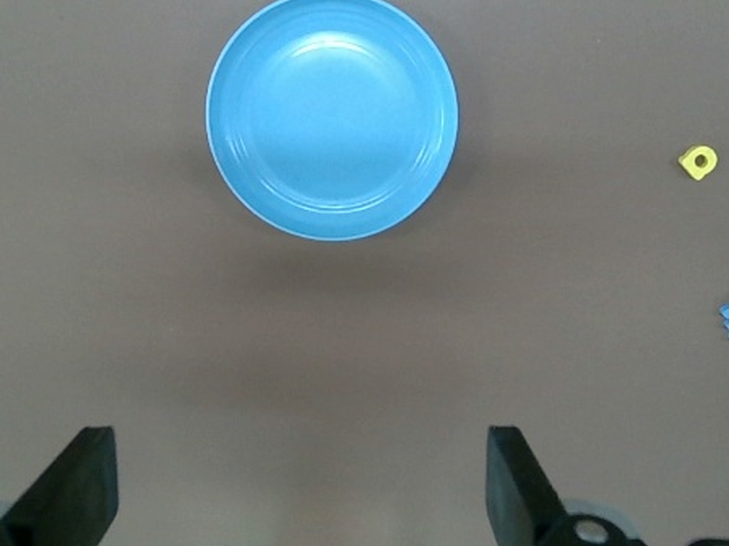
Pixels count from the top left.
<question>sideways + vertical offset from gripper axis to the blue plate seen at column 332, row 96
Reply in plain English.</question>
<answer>Needs 0 inches to the right and 5 inches up to point at the blue plate.</answer>
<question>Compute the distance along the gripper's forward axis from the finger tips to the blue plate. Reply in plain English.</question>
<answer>Roughly 14 inches ahead of the tips.</answer>
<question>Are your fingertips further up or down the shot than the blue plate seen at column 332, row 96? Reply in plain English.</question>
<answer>The fingertips are further down in the shot.</answer>
